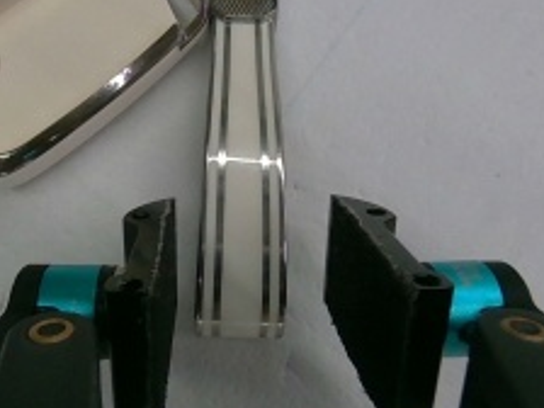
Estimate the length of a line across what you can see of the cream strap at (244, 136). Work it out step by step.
True span ≈ 1.5 cm
Opposite edges: (207, 136), (280, 136)
Span in pixels = 280 - 207 = 73 px
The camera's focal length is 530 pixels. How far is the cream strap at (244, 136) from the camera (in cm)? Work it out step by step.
Distance = focal length · true span / span in pixels = 530 · 1.5 / 73 = 10.9 cm
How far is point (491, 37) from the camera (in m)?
0.133
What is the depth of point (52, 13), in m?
0.124
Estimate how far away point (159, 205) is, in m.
0.094
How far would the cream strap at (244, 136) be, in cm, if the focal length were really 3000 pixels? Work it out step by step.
Distance = focal length · true span / span in pixels = 3000 · 1.5 / 73 = 61.6 cm
